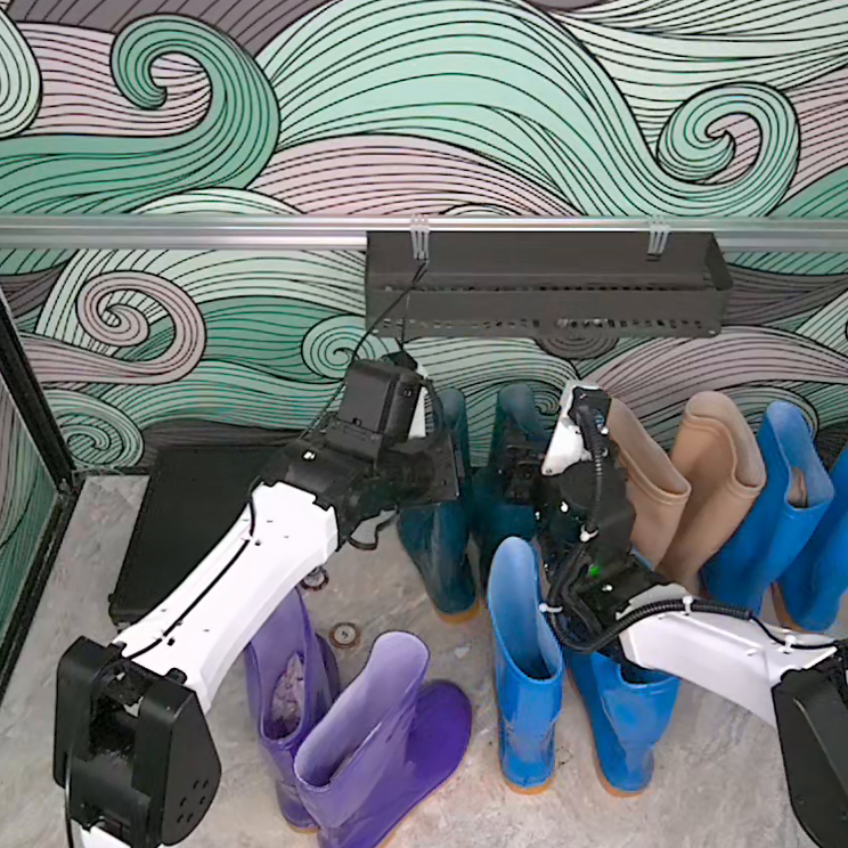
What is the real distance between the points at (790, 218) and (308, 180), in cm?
56.3
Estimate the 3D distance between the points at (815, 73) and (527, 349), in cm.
44.7
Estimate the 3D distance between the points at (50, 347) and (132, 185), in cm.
26.9
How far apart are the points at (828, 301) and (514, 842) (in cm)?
78.2
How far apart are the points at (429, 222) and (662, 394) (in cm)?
43.1
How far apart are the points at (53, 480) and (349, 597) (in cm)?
51.4
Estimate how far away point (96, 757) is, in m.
0.533
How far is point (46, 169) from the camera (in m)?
0.936
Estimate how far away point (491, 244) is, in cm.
95.3
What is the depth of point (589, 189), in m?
0.952
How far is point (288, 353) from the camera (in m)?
1.132
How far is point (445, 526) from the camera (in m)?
0.900
